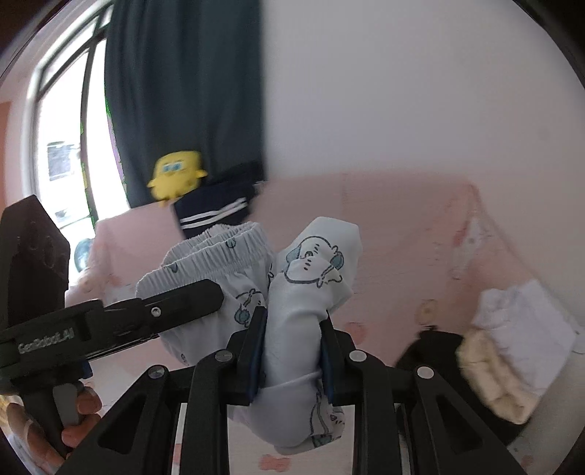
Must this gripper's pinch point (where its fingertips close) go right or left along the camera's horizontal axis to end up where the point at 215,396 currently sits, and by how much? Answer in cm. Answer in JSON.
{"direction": "left", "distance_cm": 2.5}

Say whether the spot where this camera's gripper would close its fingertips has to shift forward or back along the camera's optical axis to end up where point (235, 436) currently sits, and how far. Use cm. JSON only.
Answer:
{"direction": "forward", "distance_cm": 18.1}

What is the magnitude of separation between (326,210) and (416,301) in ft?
1.09

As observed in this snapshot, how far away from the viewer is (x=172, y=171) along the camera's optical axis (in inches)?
22.98

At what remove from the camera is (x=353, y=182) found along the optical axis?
1.743 feet

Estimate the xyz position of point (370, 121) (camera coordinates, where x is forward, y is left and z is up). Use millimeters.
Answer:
(530, -220, 356)

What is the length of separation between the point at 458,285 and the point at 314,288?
55.9 cm

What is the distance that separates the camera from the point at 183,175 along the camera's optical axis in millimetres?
591

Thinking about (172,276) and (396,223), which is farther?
(396,223)

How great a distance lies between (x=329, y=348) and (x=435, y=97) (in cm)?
75.7

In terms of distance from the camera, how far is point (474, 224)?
1.512 ft

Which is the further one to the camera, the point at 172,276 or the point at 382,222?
the point at 382,222

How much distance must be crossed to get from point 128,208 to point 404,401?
3.045ft

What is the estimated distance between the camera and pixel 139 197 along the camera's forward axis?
657mm

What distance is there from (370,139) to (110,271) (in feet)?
3.14

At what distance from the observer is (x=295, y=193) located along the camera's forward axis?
54.7 centimetres

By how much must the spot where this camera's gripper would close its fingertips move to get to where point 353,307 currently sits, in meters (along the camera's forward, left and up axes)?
(0.410, -0.152, -0.109)

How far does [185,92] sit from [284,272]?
739mm

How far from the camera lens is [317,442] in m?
0.08

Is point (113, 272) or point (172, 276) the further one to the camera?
point (113, 272)

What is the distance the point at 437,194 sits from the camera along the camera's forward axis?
499 millimetres

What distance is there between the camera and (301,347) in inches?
3.66

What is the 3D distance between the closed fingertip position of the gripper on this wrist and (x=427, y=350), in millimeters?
328

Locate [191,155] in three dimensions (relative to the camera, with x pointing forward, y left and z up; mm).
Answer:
(601, 309, 289)

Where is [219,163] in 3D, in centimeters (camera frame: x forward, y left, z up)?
(61.5, 21.5, 25.8)
